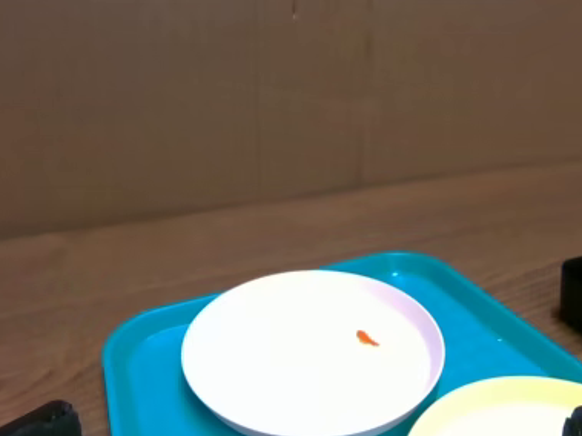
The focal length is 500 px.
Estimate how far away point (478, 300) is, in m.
0.42
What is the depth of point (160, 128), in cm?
55.9
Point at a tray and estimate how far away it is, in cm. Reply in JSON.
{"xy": [498, 347], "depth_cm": 38.4}
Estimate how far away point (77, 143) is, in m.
0.54
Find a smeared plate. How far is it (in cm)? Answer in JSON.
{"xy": [314, 349], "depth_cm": 37.7}
